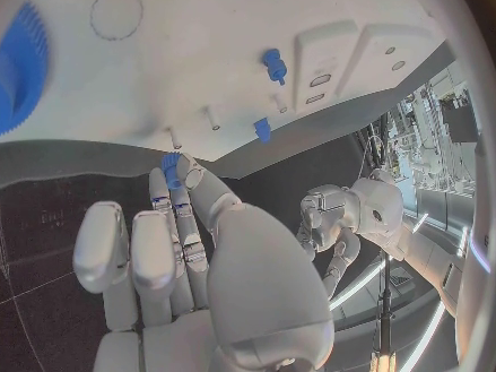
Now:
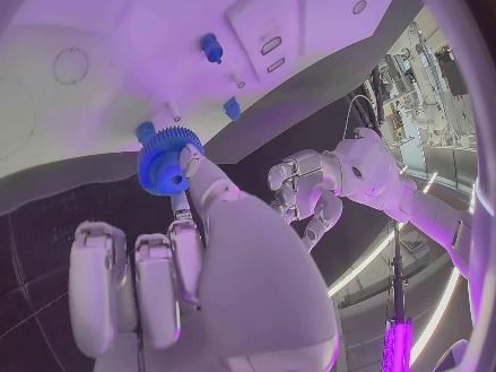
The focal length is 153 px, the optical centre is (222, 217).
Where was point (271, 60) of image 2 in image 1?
[314, 93]
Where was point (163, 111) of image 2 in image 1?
[199, 115]
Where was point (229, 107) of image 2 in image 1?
[261, 127]
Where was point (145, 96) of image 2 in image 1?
[189, 92]
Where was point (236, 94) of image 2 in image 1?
[270, 116]
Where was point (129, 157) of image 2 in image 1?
[146, 155]
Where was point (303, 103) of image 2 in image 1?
[318, 134]
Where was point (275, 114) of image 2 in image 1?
[291, 140]
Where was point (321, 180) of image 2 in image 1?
[342, 216]
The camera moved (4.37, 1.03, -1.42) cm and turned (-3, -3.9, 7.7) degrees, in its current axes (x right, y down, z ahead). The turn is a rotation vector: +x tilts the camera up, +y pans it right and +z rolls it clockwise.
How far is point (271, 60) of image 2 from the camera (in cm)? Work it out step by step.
In image 1: (314, 93)
Lens distortion: too large to triangulate
Estimated depth: about 14.3 cm
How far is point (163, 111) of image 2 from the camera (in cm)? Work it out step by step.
In image 1: (199, 115)
Lens distortion: too large to triangulate
Estimated depth: about 15.4 cm
